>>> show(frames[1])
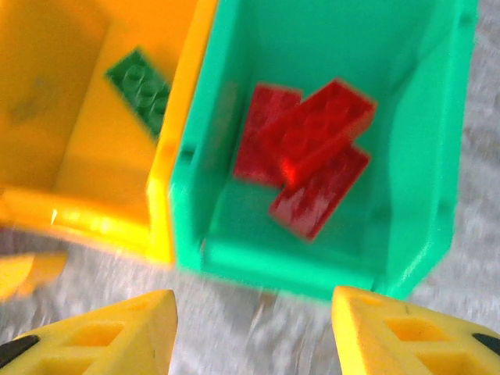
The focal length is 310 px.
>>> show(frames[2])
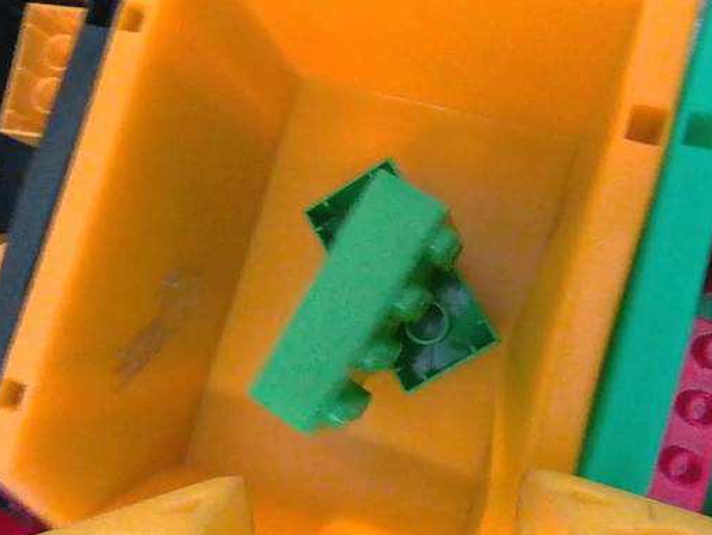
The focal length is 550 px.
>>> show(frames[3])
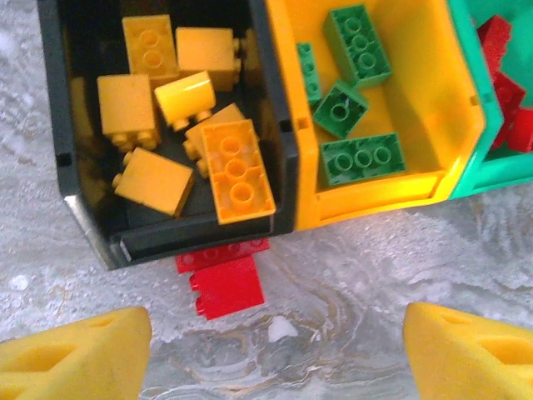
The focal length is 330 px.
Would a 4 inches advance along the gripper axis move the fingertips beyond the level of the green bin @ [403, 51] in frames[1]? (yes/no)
No
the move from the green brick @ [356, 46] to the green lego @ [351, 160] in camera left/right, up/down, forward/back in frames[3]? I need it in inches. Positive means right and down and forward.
-0.4, 3.8, -1.0
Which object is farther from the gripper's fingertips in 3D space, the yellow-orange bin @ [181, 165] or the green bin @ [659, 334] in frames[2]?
yellow-orange bin
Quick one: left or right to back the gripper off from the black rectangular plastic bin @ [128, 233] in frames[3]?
right
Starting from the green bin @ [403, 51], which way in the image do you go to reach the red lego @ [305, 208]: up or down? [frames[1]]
down
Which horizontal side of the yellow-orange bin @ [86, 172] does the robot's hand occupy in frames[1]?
right
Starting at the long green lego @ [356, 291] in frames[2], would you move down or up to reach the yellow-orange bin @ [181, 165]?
up
